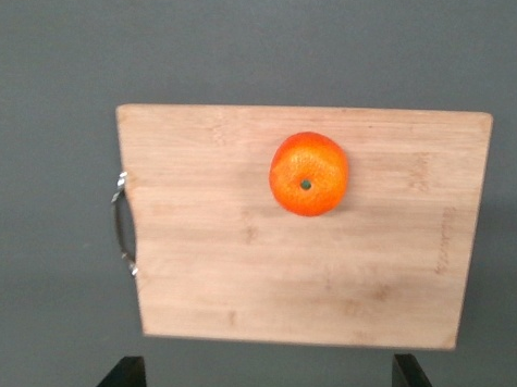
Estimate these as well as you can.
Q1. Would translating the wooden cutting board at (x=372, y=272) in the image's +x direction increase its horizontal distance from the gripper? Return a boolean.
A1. True

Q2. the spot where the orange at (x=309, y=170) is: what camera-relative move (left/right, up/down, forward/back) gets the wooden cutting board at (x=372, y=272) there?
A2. 6.4 cm left; 9.0 cm up; 8.5 cm back.

